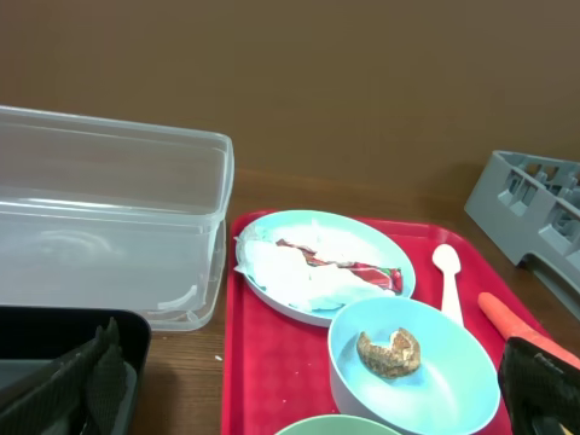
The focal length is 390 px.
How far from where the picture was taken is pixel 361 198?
59.6cm

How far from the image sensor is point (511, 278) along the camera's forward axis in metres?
0.461

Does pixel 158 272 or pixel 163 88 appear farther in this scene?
pixel 163 88

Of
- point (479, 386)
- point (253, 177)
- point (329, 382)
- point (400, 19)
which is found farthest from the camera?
point (253, 177)

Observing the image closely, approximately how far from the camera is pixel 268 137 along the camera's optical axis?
0.600 metres

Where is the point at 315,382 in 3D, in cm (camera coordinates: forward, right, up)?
(29.4, 2.0, -12.4)

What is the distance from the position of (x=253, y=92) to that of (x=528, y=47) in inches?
15.89

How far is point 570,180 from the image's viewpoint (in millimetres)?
610

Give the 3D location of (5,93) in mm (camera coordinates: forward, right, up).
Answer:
(556, -389, 170)

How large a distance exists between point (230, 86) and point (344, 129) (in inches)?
7.10

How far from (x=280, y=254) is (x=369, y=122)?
0.313 meters

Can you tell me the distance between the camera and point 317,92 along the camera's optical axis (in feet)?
1.862

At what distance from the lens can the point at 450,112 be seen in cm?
59.0

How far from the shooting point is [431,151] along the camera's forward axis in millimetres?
622

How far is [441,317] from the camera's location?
308 millimetres

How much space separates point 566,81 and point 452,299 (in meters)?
0.429

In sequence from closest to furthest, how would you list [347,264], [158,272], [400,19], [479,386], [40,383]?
[40,383] → [479,386] → [158,272] → [347,264] → [400,19]

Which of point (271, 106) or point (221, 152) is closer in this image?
point (221, 152)

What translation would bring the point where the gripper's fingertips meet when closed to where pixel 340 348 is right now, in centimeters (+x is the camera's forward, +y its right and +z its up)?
(20.0, 3.4, -6.5)

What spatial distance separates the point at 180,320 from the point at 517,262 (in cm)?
41.5

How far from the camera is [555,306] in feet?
1.391

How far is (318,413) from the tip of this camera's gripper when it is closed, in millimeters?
205

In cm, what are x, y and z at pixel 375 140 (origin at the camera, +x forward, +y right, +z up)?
(60.9, 13.4, 12.0)

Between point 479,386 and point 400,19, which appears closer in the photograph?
point 479,386

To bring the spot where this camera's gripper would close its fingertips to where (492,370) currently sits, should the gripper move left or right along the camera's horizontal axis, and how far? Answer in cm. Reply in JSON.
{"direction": "right", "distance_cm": 13.6}

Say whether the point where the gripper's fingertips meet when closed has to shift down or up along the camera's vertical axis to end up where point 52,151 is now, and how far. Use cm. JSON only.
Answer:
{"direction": "up", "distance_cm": 10.3}

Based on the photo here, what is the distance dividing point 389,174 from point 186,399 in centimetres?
47.9
